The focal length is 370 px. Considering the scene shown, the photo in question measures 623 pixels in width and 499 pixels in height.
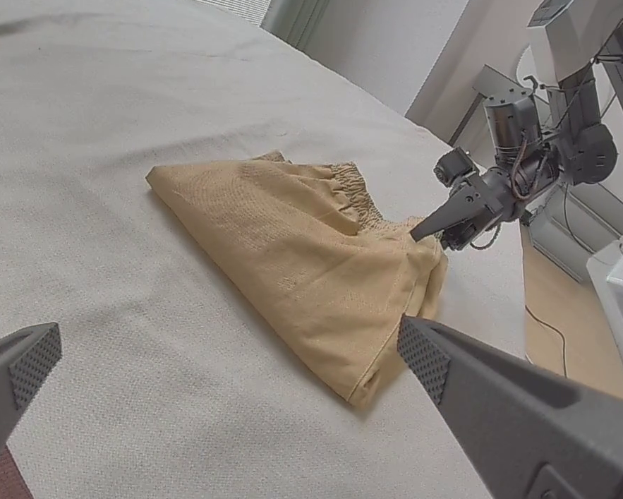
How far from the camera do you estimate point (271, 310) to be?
0.914 feet

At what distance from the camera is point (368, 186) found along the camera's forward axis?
0.574 m

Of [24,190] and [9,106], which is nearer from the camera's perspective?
[24,190]

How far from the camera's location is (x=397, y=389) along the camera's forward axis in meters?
0.309

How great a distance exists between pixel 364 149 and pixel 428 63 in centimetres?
159.1

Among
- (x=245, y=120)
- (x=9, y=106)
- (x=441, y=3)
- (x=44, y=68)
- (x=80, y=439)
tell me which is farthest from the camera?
(x=441, y=3)

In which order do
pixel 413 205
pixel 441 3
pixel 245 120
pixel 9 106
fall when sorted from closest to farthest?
1. pixel 9 106
2. pixel 245 120
3. pixel 413 205
4. pixel 441 3

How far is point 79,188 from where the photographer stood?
0.267 m

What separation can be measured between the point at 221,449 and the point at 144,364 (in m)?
0.068

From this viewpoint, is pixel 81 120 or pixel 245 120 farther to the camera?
pixel 245 120

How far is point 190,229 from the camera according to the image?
299 mm

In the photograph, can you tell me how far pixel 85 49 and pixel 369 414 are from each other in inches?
23.68

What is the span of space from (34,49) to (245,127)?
34.0 centimetres

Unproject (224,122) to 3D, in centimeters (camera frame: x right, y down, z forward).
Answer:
(-12.1, -17.9, 49.0)

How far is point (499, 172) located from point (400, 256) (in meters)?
0.162

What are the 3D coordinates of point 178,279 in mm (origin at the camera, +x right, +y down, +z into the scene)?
(-99, 26, 271)

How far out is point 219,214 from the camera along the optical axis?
293 mm

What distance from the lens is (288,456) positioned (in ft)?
0.733

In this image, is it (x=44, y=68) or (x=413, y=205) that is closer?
(x=44, y=68)

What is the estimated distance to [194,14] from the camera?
99.9cm

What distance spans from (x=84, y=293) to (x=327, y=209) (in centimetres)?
25.0

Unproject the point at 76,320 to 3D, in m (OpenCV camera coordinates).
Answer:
(-0.142, 0.052, 0.203)

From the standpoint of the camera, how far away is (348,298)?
292 millimetres
